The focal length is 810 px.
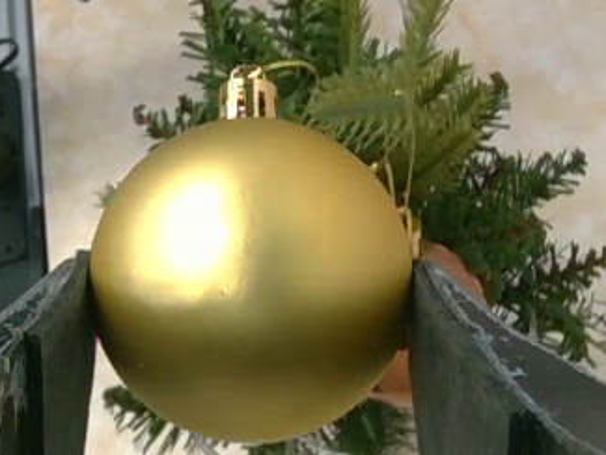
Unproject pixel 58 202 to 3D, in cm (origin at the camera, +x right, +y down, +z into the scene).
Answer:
(-21.2, -2.2, 69.1)

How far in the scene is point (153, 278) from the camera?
0.127 meters

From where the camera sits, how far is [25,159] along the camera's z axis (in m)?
0.712

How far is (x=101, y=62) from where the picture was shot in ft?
2.443

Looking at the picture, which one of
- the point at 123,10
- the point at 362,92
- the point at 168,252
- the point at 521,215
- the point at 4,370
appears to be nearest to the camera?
the point at 4,370

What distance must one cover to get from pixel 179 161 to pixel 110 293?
2.4 centimetres

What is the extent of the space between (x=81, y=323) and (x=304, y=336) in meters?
0.034

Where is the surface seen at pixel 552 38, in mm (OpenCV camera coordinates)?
(209, -159, 673)

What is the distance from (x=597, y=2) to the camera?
67.8 cm

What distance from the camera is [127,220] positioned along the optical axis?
0.132 m

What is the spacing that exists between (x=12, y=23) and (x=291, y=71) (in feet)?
2.092

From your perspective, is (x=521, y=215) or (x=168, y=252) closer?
(x=168, y=252)

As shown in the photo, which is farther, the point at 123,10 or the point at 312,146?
the point at 123,10

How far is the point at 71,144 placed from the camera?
713 millimetres

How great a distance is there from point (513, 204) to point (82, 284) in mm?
178

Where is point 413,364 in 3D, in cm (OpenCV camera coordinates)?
(1.8, 2.3, 13.8)

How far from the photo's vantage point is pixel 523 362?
0.325 feet

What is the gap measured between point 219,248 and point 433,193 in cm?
14.0

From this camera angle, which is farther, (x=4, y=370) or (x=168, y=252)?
(x=168, y=252)

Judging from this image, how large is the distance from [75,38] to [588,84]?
469 millimetres

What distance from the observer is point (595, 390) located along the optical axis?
92 millimetres

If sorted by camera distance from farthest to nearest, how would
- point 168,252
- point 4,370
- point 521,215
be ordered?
point 521,215
point 168,252
point 4,370

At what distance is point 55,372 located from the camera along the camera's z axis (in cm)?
10.8
